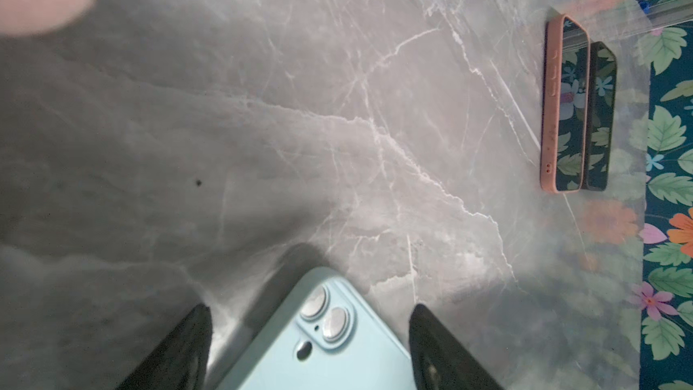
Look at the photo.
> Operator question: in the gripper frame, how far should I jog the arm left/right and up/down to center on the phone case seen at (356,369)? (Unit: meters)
Move 0.023 meters to the right and 0.058 meters down.
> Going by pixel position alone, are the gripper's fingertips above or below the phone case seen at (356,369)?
In the shot, the gripper's fingertips are above the phone case seen at (356,369).
